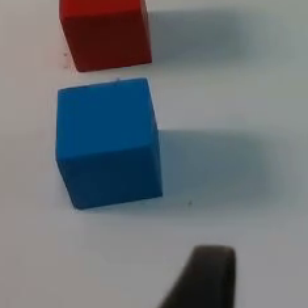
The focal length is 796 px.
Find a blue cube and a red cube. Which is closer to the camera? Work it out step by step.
Blue cube: pixel (109, 142), depth ≈ 41.1 cm
Red cube: pixel (106, 30), depth ≈ 48.6 cm
Depths: 41.1 < 48.6
Closer to the camera: blue cube
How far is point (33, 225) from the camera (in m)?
0.440
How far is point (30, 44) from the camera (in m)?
0.530
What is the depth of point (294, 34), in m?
0.527
